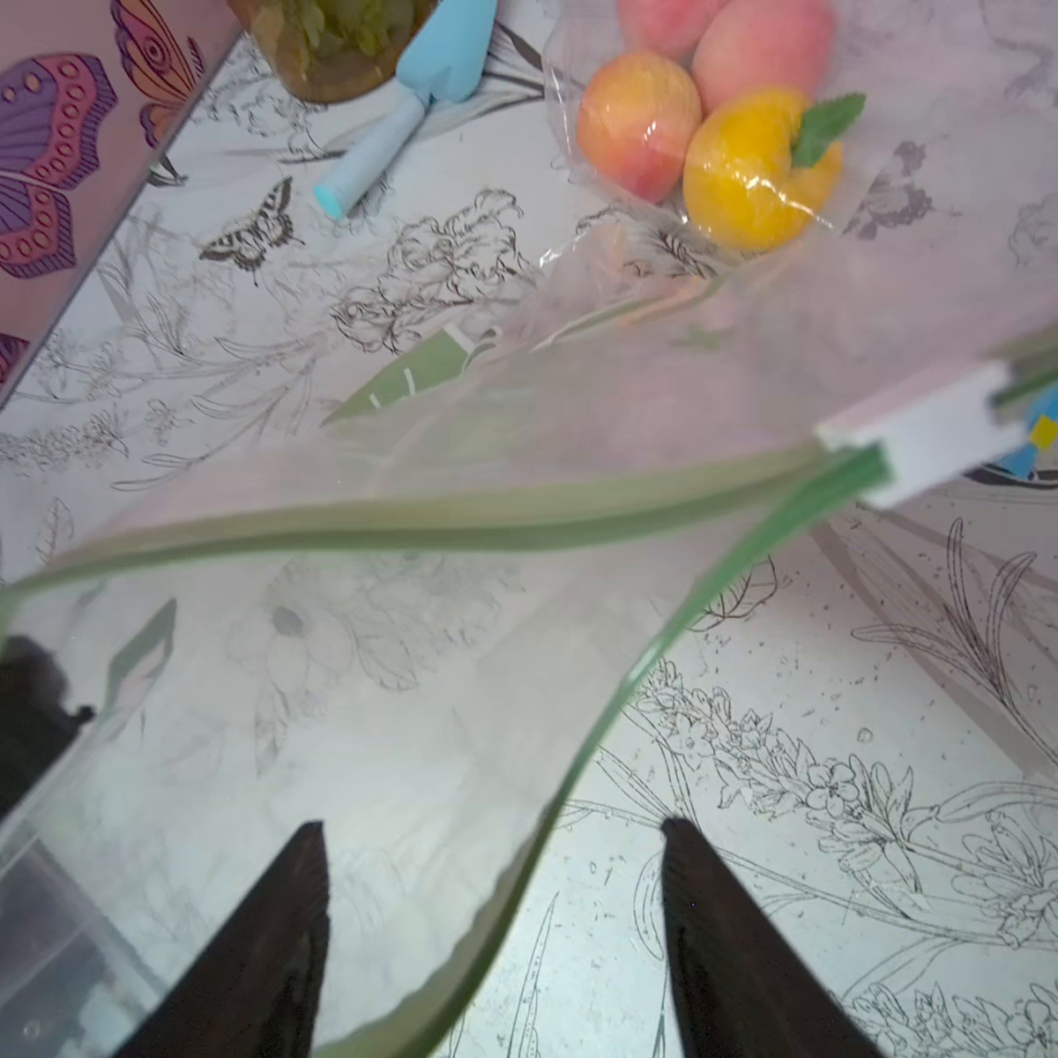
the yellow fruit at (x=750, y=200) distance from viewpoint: 0.29 m
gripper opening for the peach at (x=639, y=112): 0.06 m
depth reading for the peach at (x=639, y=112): 0.31 m
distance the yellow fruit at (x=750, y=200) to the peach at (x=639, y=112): 0.07 m
